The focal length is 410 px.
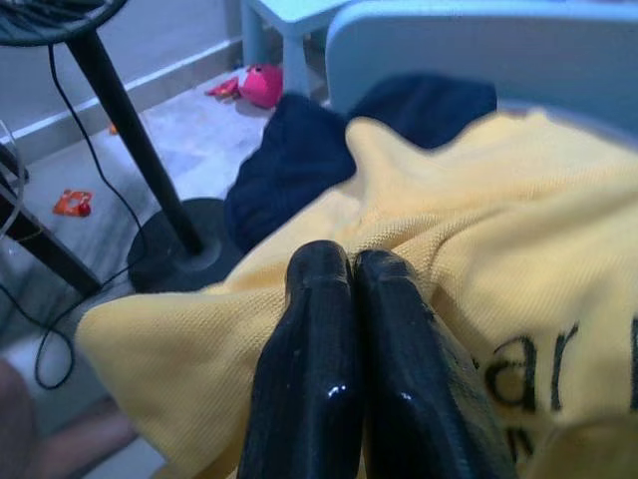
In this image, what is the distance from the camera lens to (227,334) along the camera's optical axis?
97 mm

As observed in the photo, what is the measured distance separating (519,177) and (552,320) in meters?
0.051

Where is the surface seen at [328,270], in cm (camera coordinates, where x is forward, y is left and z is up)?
(7.9, -0.2, -0.6)

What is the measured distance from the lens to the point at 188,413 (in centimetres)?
10.0

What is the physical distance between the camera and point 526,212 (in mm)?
111

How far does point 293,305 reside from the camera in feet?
0.227

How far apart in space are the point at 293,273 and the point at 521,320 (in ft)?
0.198

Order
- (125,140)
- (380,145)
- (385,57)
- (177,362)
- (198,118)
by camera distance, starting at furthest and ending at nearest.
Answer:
(198,118), (125,140), (385,57), (380,145), (177,362)

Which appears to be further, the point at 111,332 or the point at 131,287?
the point at 131,287

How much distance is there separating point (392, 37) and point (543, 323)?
28.9cm

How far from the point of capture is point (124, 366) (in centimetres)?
10.0

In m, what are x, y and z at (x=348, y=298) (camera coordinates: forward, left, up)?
(0.071, -0.005, -0.010)

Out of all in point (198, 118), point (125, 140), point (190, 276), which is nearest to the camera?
point (125, 140)

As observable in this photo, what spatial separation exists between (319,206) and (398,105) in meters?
0.106

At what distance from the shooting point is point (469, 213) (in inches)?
4.42

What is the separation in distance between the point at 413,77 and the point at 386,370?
9.19 inches

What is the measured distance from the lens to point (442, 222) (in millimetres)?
112

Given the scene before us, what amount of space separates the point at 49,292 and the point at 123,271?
162 mm

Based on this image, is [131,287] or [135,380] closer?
[135,380]

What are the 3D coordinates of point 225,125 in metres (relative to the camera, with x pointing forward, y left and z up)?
(1.186, 0.273, 0.335)

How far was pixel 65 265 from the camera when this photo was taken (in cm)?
80.8

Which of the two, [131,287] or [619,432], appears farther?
[131,287]

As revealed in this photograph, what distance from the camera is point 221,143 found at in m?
1.146
